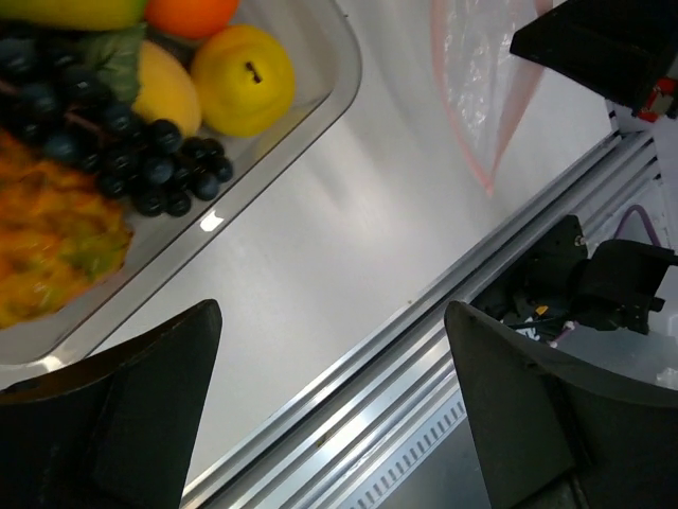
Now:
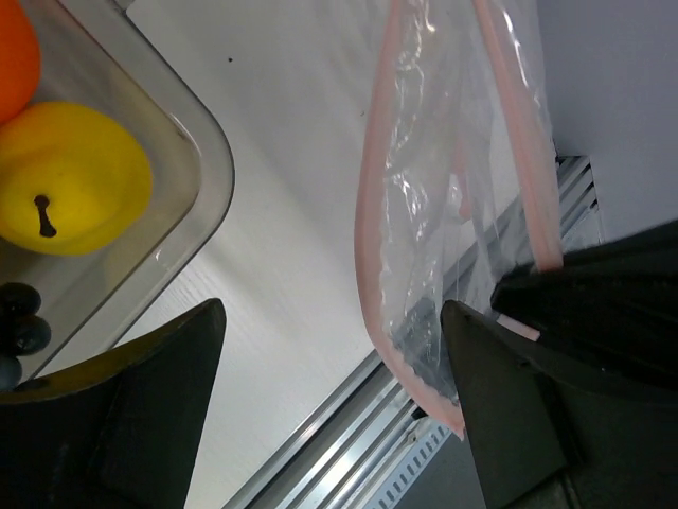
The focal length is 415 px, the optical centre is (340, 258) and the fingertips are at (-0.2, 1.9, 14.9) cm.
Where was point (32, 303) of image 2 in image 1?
[222, 154]
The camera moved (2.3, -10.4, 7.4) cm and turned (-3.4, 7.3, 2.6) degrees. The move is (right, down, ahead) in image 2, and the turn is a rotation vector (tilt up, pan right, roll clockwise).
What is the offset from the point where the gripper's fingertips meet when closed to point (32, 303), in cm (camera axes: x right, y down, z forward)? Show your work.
Same point in image 1: (222, 154)
Lens distortion: small
With the camera's turn undone = (222, 154) rotated by (3.4, -7.3, -2.6) degrees = (154, 129)
Disparity in y = 129 - 303 = -174 px
Pixels from centre = 129 - 258 = -129 px
Depth = (focal length * move down - pixels from centre * move ahead) / disparity = (415 * (-10.4) - (-129) * 7.4) / (-174) = (-4316 - (-954.6)) / (-174) = -3361.4 / (-174) = 19.3 cm
Right of the camera: about -14.6 cm
Down from the camera: about 2.1 cm
From the fingertips = (right, down, depth) - fingertips = (-14.6, 2.1, 19.3) - (-0.2, 1.9, 14.9) = (-14.4, 0.2, 4.4) cm
Between the fingers? no
